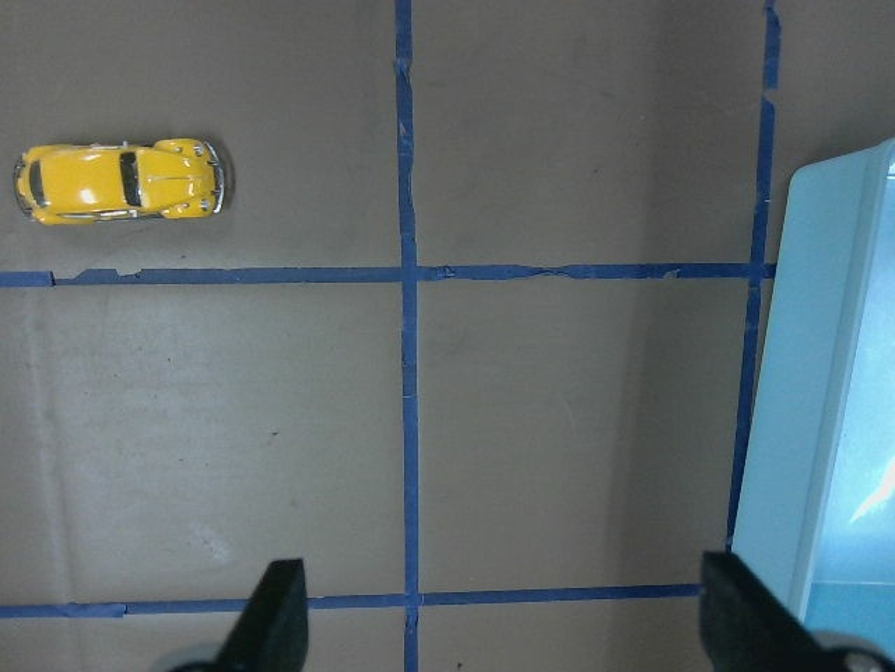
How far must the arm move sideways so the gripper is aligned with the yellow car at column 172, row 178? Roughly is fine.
18 cm left.

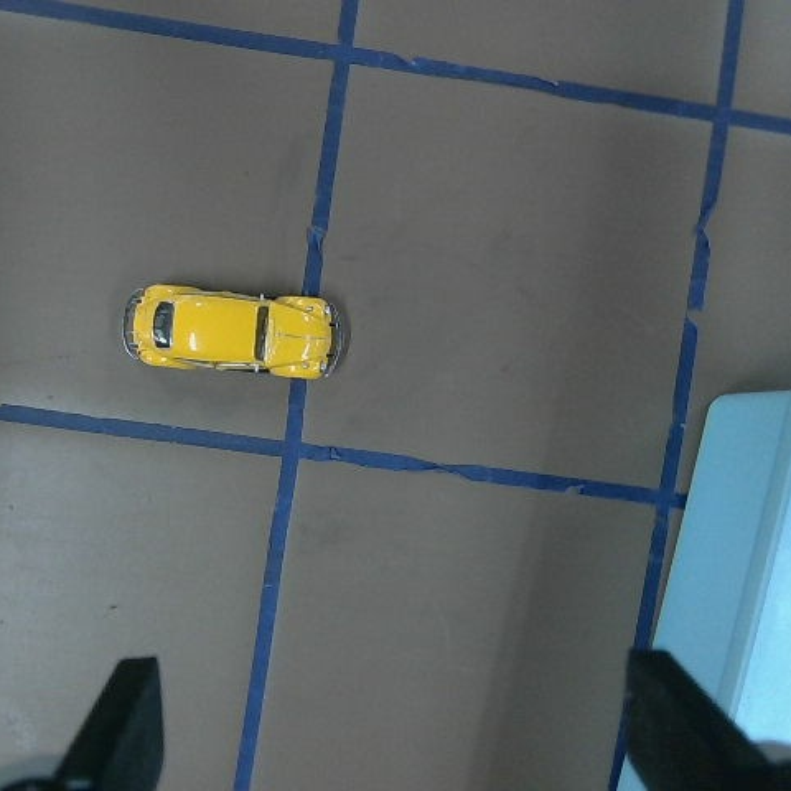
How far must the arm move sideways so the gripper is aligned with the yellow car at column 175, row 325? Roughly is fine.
10 cm left.

